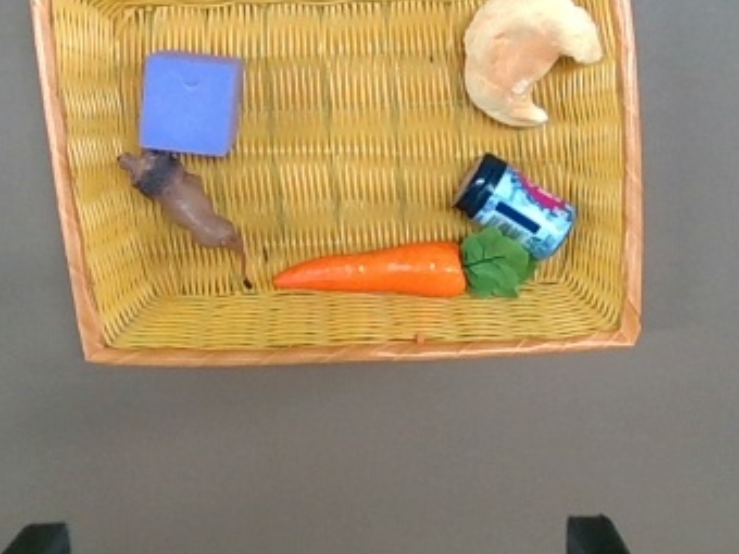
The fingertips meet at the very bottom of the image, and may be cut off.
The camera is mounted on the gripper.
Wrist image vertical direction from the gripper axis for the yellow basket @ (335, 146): Up.
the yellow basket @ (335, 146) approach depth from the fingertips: 434 mm.
